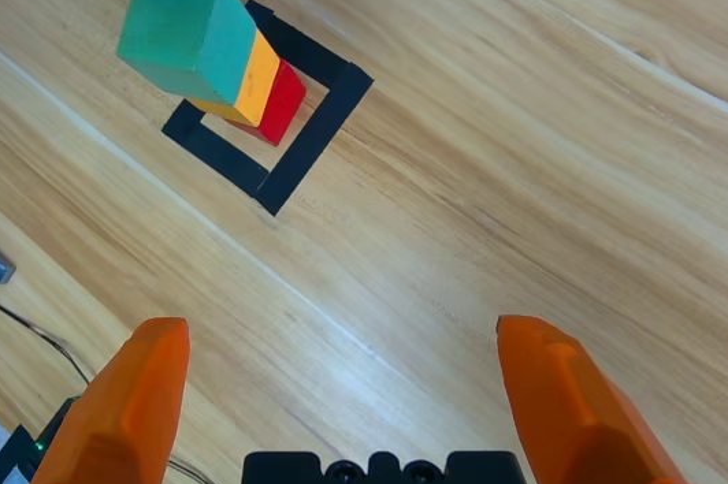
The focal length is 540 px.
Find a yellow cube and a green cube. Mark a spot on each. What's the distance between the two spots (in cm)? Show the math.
Yellow cube: pixel (256, 77), depth ~ 27.1 cm
Green cube: pixel (185, 30), depth ~ 22.0 cm
Gap in the image plane ~ 2.3 cm
Depth gap = 27.1 - 22.0 = 5.1 cm
Straight-line distance = sqrt(gap in the image plane**2 + depth gap**2) = sqrt(2.3**2 + 5.1**2) = 5.6 cm
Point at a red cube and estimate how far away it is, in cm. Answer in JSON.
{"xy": [283, 101], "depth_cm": 30.9}
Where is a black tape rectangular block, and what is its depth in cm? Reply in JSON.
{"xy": [316, 118], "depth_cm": 33.1}
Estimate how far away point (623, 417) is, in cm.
10.0
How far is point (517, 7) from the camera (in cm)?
30.3
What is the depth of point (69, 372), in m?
0.371
